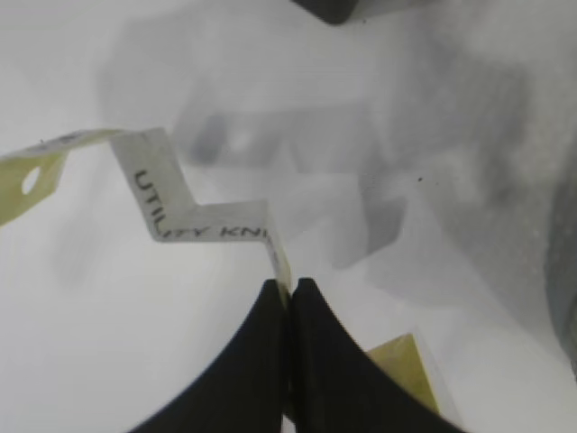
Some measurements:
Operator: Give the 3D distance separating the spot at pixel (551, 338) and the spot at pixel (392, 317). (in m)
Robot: 0.061
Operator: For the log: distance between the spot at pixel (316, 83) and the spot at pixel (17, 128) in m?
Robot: 0.111
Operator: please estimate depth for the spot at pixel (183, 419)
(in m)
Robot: 0.061
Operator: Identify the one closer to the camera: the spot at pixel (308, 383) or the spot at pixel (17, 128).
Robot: spot at pixel (308, 383)
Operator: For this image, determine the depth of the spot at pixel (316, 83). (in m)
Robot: 0.157
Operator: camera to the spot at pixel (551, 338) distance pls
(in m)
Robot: 0.170
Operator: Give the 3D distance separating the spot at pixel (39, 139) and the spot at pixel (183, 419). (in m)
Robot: 0.139
